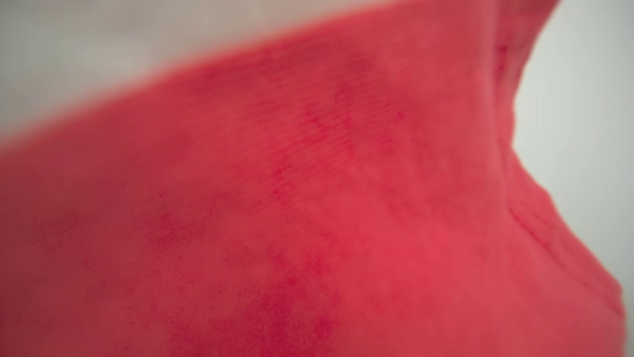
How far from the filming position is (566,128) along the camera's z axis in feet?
1.299

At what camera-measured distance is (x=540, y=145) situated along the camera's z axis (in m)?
0.431

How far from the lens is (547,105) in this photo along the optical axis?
404 millimetres

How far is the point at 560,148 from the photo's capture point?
412mm

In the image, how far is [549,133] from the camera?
41.6 centimetres

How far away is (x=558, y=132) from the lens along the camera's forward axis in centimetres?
40.5

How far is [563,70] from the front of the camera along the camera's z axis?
1.215 feet

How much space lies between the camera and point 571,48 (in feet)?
1.162

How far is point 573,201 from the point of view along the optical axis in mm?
424

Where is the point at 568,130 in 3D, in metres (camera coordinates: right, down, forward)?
(0.440, -0.119, 0.395)
